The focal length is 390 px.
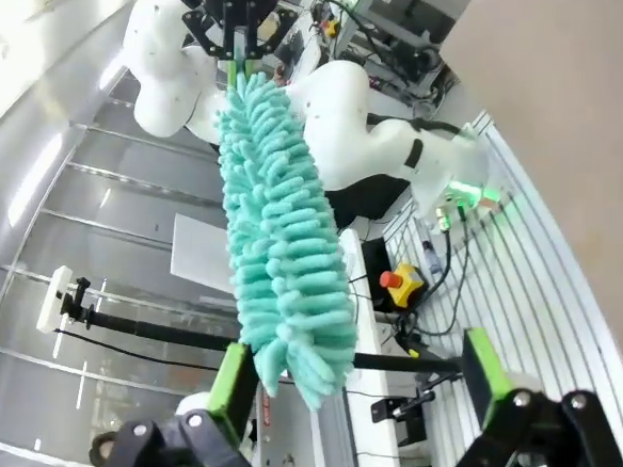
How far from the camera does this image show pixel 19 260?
215.7 cm

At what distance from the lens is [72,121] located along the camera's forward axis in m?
2.652

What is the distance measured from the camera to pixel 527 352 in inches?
21.56

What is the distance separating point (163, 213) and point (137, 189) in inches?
12.66

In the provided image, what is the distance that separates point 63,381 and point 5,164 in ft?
4.740

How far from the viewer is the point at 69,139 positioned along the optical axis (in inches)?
106.12

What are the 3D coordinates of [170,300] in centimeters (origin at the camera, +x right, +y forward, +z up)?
(-108.3, 282.4, -51.1)

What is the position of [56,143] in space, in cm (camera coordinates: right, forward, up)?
(-199.0, 252.9, 70.9)

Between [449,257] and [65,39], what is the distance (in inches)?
112.97

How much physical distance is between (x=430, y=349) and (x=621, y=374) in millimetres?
421

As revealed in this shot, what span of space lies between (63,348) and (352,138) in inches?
93.75

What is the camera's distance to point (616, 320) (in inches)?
12.28

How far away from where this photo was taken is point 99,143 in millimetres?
3018

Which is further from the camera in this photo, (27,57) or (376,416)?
(27,57)

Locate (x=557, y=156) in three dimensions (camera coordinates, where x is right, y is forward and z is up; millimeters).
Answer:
(324, 436, 102)

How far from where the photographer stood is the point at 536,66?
1.582 ft

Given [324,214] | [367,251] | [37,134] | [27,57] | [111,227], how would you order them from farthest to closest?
[111,227], [37,134], [27,57], [367,251], [324,214]

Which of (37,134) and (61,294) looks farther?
(37,134)

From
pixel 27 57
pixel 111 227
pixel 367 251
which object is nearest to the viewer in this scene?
pixel 367 251

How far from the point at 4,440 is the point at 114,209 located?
1.967 meters

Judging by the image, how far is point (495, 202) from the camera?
689 mm

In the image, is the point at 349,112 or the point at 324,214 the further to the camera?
the point at 349,112

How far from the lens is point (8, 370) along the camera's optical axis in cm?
176.1
